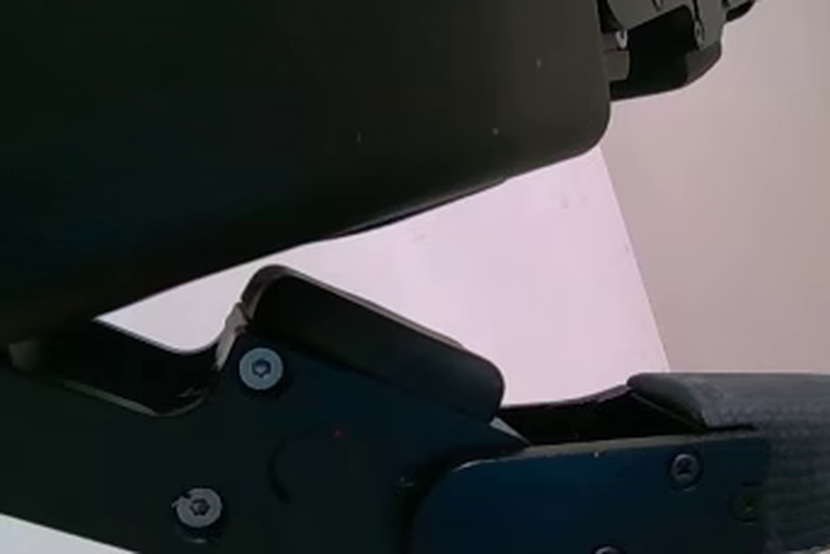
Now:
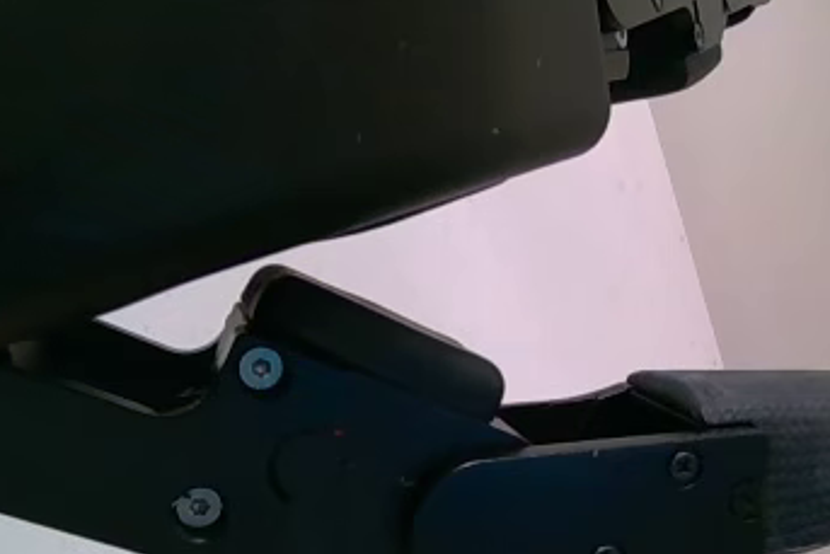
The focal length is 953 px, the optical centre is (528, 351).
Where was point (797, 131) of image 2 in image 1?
[737, 145]
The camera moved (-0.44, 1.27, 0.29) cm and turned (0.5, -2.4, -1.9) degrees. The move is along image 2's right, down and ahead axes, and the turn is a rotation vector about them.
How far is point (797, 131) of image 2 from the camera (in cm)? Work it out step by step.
Match in image 1: (737, 145)
Lens distortion: small
Corrected for the turn = (737, 145) rotated by (-0.5, 2.4, 1.9) degrees = (785, 159)
Disparity in y = 159 - 131 = 28 px
Pixels from centre = 159 - 351 = -192 px
Depth = (focal length * move down - pixels from centre * move ahead) / disparity = (953 * 1.27 - (-192) * 0.29) / 28 = (1210.31 - (-55.68)) / 28 = 1265.99 / 28 = 45.2 cm
